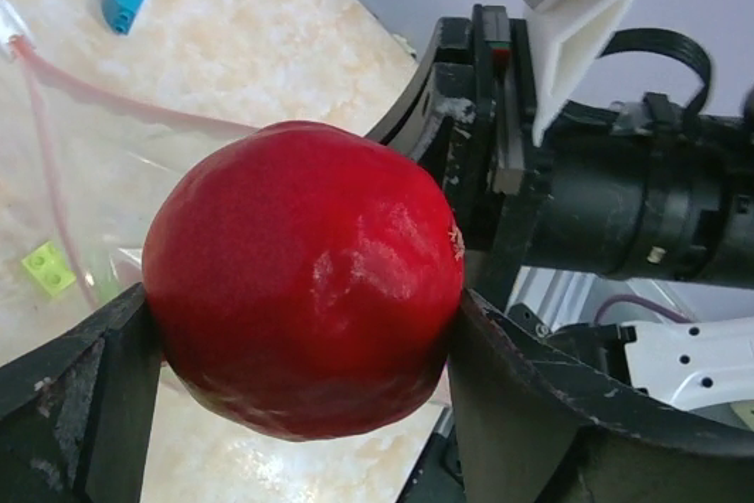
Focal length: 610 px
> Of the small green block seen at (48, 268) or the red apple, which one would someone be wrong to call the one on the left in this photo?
The red apple.
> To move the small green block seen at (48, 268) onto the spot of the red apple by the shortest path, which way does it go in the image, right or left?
Right.
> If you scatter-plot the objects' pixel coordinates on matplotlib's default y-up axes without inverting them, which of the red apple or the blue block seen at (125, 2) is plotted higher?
The red apple.
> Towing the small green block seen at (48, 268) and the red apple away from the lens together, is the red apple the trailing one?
Yes.
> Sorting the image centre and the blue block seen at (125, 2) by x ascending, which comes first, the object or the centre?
The object.
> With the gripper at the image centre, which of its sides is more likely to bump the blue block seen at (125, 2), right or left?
Left.
